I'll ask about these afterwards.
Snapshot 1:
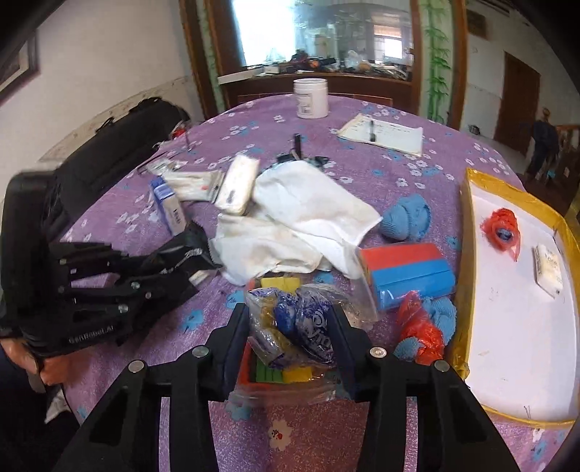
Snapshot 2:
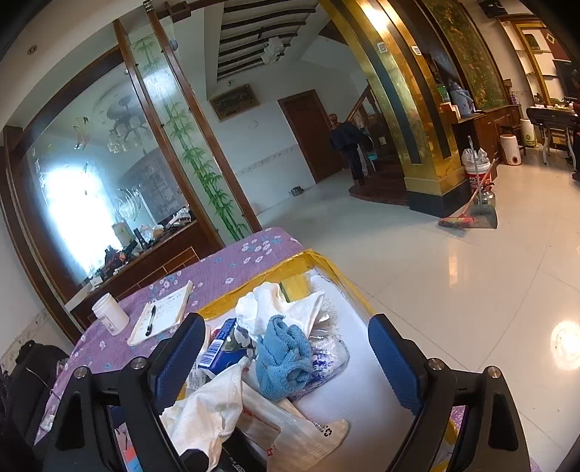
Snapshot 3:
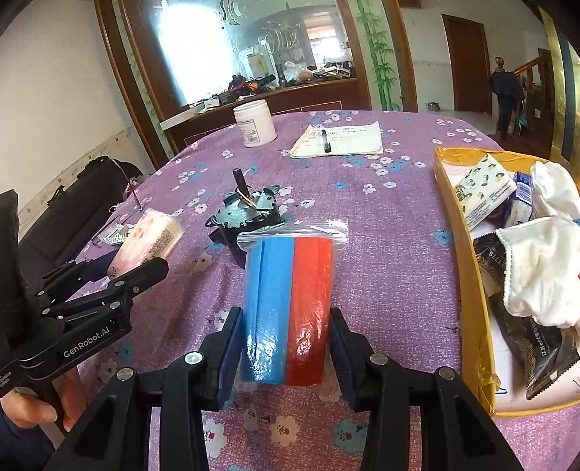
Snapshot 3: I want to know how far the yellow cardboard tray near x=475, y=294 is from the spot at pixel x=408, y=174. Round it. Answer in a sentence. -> The distance of the yellow cardboard tray near x=475, y=294 from the spot at pixel x=408, y=174 is about 23 cm.
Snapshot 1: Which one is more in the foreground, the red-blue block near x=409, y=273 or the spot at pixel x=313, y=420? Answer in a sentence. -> Of the red-blue block near x=409, y=273 and the spot at pixel x=313, y=420, the camera is closer to the spot at pixel x=313, y=420.
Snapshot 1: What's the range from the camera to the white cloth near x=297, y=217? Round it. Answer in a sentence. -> Relative to the camera, the white cloth near x=297, y=217 sits at a depth of 18 cm.
